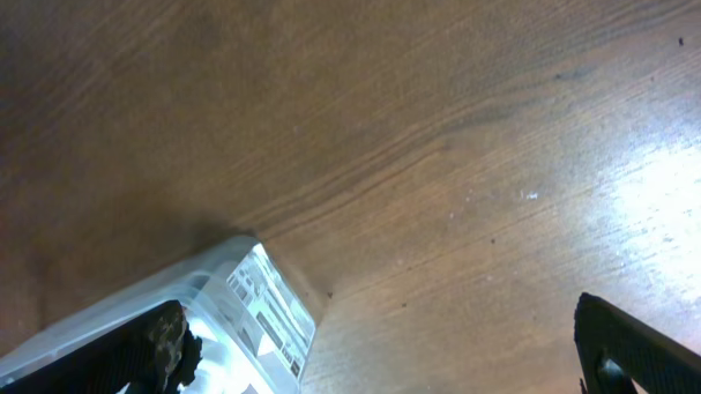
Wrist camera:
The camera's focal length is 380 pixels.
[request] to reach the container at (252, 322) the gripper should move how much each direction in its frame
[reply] Approximately 3.0 in left, 4.6 in down and 4.6 in forward.
